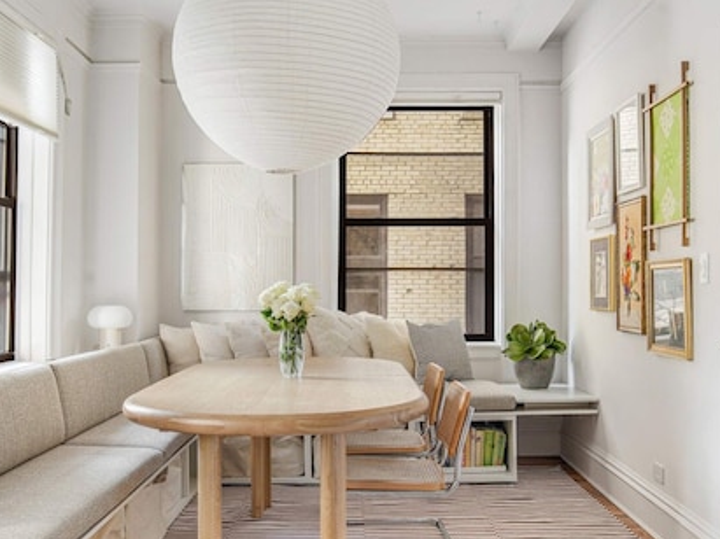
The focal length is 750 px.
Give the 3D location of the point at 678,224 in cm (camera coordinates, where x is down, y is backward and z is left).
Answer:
(-20, -329, -140)

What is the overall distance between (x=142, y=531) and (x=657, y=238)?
2.71 meters

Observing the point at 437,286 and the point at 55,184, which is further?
the point at 437,286

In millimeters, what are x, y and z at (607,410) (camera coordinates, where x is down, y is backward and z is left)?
(820, -4348, -1436)

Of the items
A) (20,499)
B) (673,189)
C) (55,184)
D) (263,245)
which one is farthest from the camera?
(263,245)

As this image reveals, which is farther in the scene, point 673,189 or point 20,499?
point 673,189

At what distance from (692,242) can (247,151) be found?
1.89 meters

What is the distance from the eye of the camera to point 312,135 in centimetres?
260

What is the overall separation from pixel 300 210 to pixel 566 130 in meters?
1.93

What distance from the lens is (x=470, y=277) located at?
18.0 feet

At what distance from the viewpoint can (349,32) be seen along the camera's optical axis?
2466 millimetres

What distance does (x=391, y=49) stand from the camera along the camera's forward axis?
2.63 m

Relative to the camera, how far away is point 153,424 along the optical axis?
244 centimetres

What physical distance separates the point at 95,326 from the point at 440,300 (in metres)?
2.38

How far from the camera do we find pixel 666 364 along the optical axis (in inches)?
136

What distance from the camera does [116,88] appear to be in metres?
4.83

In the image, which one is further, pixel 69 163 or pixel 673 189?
pixel 69 163

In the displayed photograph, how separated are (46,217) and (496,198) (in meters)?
2.99

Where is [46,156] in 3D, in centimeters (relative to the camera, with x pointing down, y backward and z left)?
(-64, -426, 177)

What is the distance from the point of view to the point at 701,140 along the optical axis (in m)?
3.08

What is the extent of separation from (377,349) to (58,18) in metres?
2.74

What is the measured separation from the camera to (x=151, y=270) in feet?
16.6

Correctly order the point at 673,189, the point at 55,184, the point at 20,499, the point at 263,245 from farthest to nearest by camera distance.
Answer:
1. the point at 263,245
2. the point at 55,184
3. the point at 673,189
4. the point at 20,499
